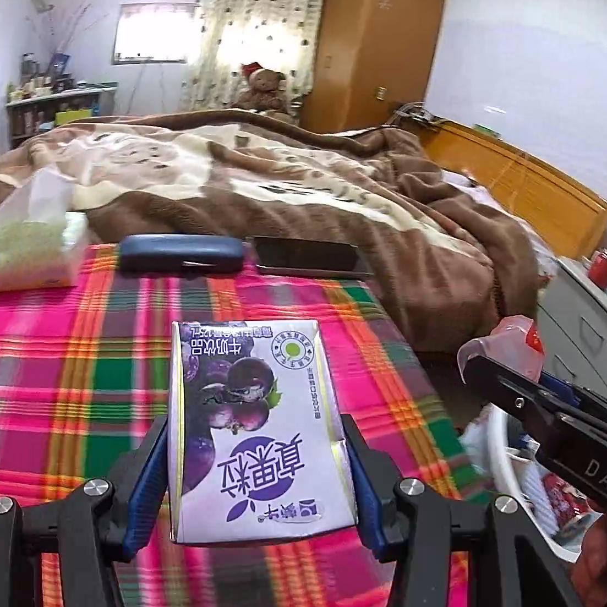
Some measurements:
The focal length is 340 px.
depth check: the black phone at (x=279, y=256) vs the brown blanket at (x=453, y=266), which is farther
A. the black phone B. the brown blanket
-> B
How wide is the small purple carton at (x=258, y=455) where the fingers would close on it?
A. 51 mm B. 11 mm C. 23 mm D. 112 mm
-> A
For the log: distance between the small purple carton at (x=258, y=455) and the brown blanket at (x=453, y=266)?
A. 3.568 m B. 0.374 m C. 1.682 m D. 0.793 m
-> D
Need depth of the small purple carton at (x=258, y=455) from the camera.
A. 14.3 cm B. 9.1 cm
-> B
